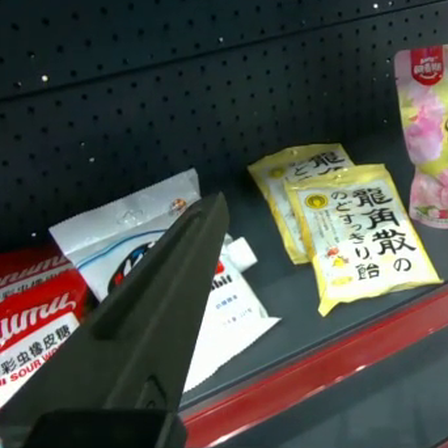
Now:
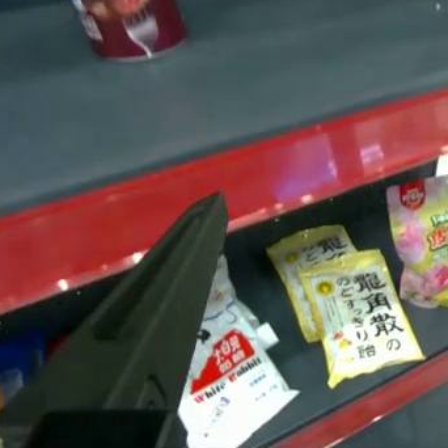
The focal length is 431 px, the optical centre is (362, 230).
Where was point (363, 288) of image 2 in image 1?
[364, 203]
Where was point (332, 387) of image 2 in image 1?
[323, 313]
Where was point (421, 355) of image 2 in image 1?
[437, 278]
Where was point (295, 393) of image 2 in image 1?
[275, 320]
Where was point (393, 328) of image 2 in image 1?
[402, 246]
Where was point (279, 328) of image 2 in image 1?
[259, 248]
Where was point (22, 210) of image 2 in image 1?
out of view
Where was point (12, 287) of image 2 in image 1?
out of view
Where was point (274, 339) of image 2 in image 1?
[252, 260]
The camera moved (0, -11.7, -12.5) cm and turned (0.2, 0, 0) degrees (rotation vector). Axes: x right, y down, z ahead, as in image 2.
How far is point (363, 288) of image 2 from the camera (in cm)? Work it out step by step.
Match in image 1: (364, 203)
Lens distortion: small
With the camera's turn undone = (364, 203) rotated by (-0.2, 0, 0) degrees = (364, 205)
Shift in y = 205 - 288 = -83 px
Pixels from centre = 205 - 230 = -25 px
Depth = (focal length * move down - pixels from centre * move ahead) / shift = (431 * (-11.7) - (-25) * (-12.5)) / (-83) = (-5042.7 - 312.5) / (-83) = -5355.2 / (-83) = 64.5 cm
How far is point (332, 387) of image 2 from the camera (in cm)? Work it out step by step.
Match in image 1: (323, 313)
Lens distortion: small
With the camera's turn undone = (323, 313) rotated by (-0.2, 0, 0) degrees = (323, 315)
Shift in y = 315 - 387 = -72 px
Pixels from centre = 315 - 230 = 85 px
Depth = (focal length * move down - pixels from centre * move ahead) / shift = (431 * (-11.7) - 85 * (-12.5)) / (-72) = (-5042.7 - (-1062.5)) / (-72) = -3980.2 / (-72) = 55.3 cm
